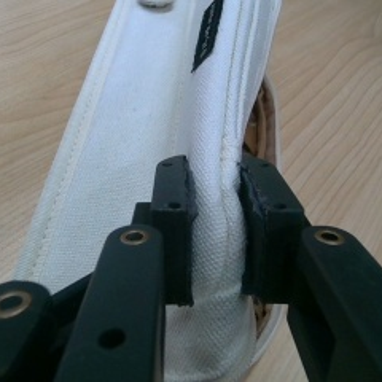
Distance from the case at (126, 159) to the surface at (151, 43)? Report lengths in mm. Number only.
97
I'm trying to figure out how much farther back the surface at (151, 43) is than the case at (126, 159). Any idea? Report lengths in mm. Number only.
47
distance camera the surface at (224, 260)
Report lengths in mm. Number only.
93
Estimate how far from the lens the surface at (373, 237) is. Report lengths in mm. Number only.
206
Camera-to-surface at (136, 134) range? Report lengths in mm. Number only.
198
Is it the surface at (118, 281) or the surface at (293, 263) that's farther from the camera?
surface at (293, 263)
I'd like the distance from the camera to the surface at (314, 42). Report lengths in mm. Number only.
298
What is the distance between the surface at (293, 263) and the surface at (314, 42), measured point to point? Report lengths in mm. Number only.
272
